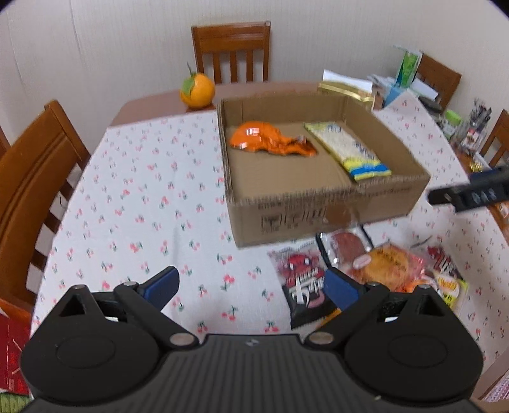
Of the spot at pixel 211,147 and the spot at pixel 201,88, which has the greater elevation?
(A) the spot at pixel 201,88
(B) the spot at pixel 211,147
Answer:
A
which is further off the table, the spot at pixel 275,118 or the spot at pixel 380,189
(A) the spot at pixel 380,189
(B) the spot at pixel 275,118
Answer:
A
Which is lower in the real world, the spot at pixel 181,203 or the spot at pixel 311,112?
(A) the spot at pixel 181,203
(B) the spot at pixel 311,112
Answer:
A
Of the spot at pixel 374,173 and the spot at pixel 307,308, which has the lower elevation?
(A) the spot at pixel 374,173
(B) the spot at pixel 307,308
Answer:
B
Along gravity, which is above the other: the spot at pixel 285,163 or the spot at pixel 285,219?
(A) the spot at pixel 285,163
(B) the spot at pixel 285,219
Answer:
B
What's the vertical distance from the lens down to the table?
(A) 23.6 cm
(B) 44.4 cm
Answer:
A
